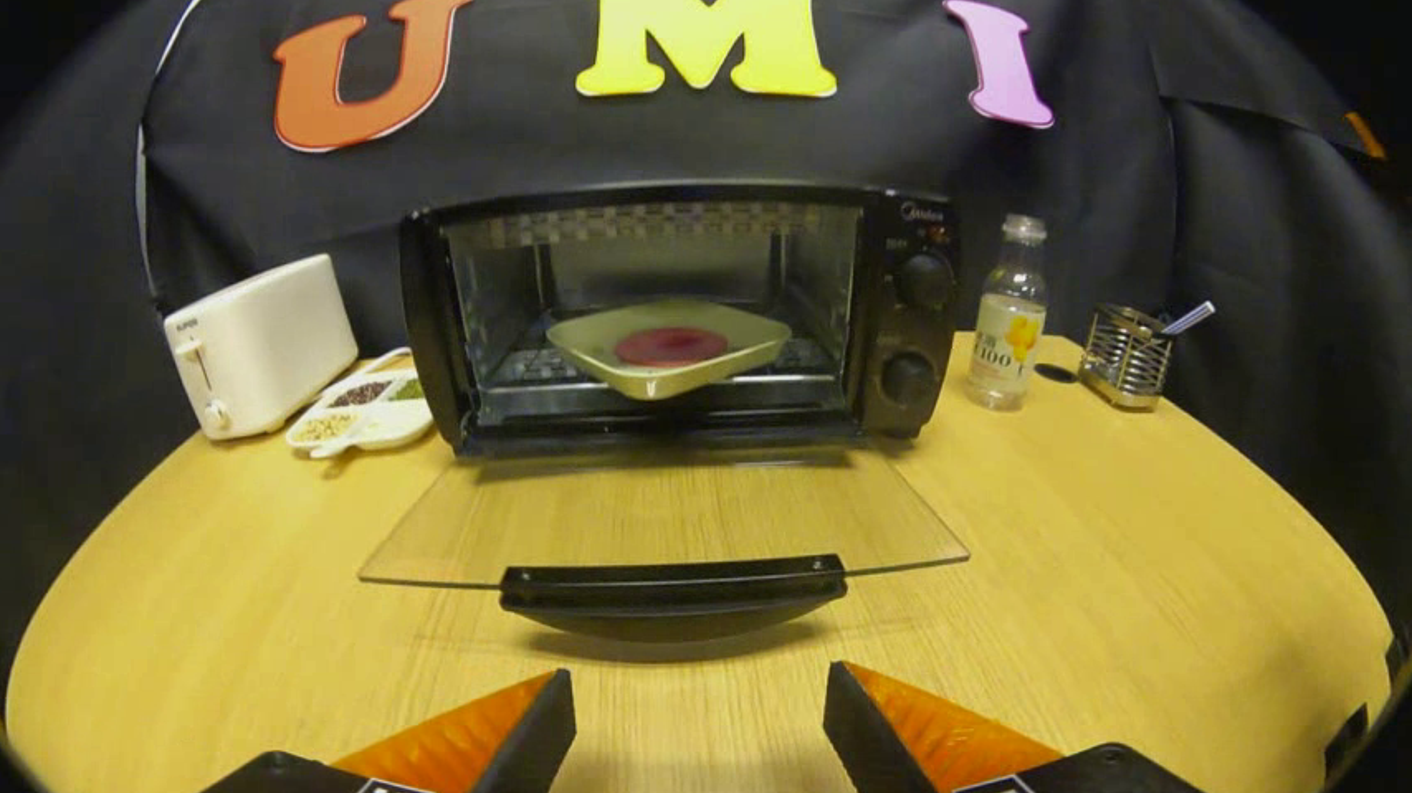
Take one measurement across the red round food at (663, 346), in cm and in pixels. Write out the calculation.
Real size ≈ 7.3 cm
Opposite edges: (615, 346), (728, 346)
Size in the image = 728 - 615 = 113 px
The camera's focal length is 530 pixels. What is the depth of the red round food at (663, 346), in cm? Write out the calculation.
Depth = focal length × real size / size in the image = 530 × 7.3 / 113 = 34.2 cm
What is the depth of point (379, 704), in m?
0.168
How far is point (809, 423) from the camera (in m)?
0.329
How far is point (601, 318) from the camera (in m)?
0.374
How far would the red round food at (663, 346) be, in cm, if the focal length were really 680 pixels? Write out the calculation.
Depth = focal length × real size / size in the image = 680 × 7.3 / 113 = 43.9 cm
